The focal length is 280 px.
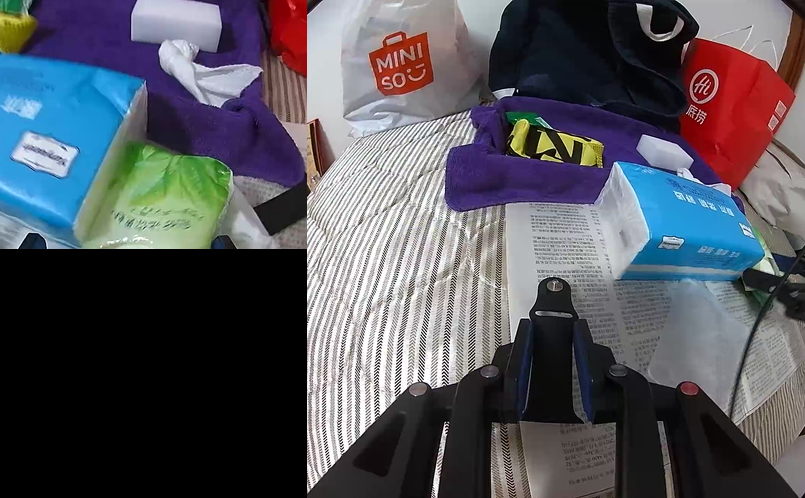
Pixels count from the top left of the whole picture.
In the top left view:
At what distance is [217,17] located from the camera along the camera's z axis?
0.801 ft

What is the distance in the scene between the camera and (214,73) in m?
0.195

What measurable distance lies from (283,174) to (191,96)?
8.8 cm

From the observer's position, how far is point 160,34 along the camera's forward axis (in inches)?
9.75

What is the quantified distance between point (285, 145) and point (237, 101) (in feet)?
0.138

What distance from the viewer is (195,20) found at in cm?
23.8

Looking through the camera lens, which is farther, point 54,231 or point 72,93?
point 72,93

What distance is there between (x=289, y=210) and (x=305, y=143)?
0.061 m

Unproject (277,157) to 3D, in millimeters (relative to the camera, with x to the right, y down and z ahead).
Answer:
(79, 19, 167)

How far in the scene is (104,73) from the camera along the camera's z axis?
14.4 cm

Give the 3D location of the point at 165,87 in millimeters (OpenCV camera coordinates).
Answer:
(9, -28, 216)

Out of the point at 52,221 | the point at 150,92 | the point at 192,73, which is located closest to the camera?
the point at 52,221

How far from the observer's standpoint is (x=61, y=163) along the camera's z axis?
107 millimetres

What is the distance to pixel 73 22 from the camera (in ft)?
0.924

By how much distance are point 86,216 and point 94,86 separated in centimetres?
6.4

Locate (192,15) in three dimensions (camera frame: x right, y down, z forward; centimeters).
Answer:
(3.7, -10.1, 24.3)

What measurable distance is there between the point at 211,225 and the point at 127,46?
0.635 feet

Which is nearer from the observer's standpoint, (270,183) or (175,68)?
(270,183)

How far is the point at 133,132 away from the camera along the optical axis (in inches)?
5.46

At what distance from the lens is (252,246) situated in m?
0.112

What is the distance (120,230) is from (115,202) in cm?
1.2

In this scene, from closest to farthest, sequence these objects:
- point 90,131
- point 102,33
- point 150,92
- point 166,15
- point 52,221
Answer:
point 52,221
point 90,131
point 150,92
point 166,15
point 102,33

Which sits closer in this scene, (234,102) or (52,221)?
(52,221)
